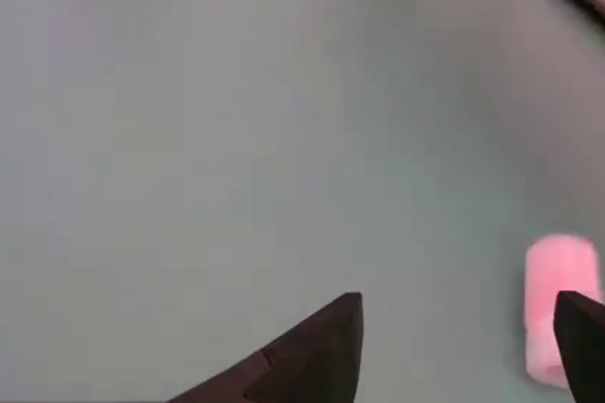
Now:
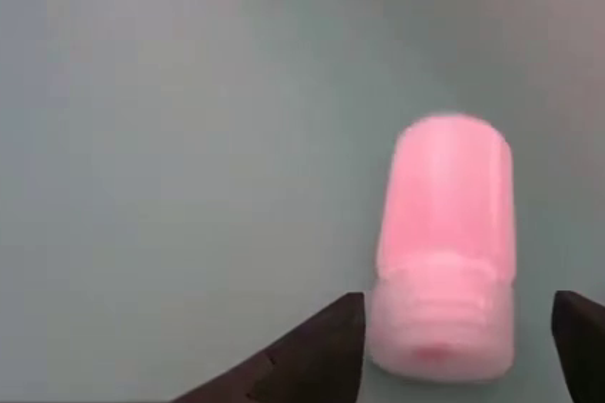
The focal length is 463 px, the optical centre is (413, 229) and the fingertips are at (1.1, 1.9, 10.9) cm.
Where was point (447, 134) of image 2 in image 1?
[562, 247]
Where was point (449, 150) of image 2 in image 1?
[564, 259]
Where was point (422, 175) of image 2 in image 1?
[547, 274]
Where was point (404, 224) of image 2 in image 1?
[538, 301]
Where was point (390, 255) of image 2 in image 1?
[532, 318]
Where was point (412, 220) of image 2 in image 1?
[543, 299]
